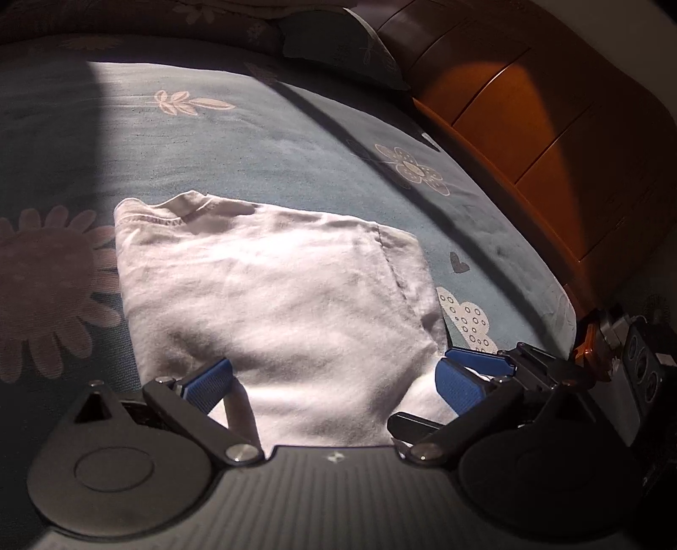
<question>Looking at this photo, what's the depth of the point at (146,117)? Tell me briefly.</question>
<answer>I'd say 0.274 meters.</answer>
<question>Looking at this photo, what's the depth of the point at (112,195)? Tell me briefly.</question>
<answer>I'd say 0.192 meters.</answer>
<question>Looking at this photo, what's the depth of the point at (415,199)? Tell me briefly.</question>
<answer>I'd say 0.451 meters.</answer>
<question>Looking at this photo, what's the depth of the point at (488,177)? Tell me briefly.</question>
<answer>I'd say 0.729 meters.</answer>
